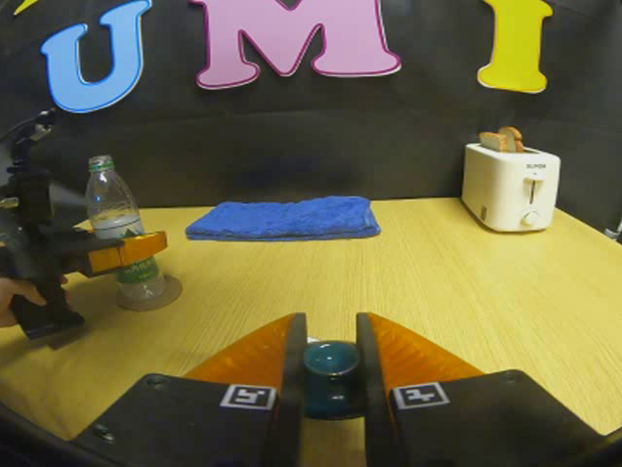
Input: depth of the surface at <528, 149>
Answer in inches. Use a full sentence.
Output: Looking through the camera, the surface at <528, 149> is about 20.5 inches away.
Input: How far is the surface at <456, 256> to the surface at <528, 149> in inches? Use a full sentence.
Output: The distance from the surface at <456, 256> to the surface at <528, 149> is 13.2 inches.
Input: what is distance of the surface at <309, 157> to the camera
Answer in inches. Use a full sentence.
Output: The surface at <309, 157> has a depth from the camera of 26.1 inches.
Input: Tell me the distance between the camera and the surface at <456, 256>. Answer in inches. Use a full sentence.
Output: Seen from the camera, the surface at <456, 256> lies at a depth of 17.8 inches.
Input: please estimate depth for the surface at <240, 6>
Answer in inches. Use a full sentence.
Output: From where the picture was taken, the surface at <240, 6> is about 18.2 inches away.
